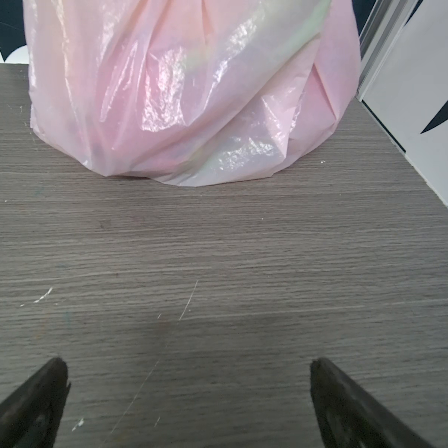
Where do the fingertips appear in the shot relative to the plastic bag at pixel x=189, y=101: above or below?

In the shot, the fingertips are below the plastic bag at pixel x=189, y=101.

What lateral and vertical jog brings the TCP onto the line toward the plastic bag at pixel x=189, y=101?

Getting the TCP in line with the plastic bag takes 0.001m to the right and 0.083m up.

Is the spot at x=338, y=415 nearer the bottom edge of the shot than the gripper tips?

Yes.

